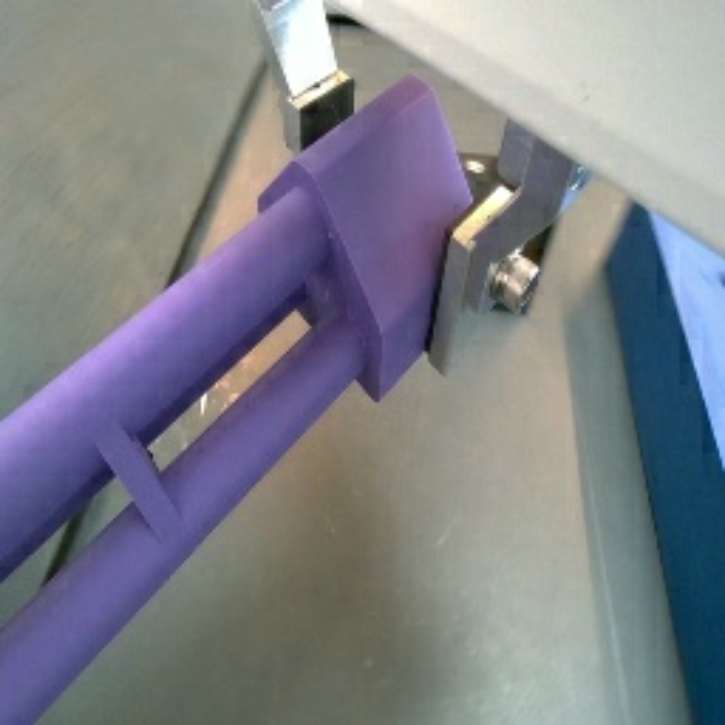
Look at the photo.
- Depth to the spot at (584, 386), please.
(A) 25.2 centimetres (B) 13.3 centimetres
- (A)
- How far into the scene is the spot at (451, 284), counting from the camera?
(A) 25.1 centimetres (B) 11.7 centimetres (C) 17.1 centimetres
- (B)
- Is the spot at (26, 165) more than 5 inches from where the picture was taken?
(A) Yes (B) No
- (A)
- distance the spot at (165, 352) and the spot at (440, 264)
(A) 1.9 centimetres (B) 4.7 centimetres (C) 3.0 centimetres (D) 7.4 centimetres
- (D)
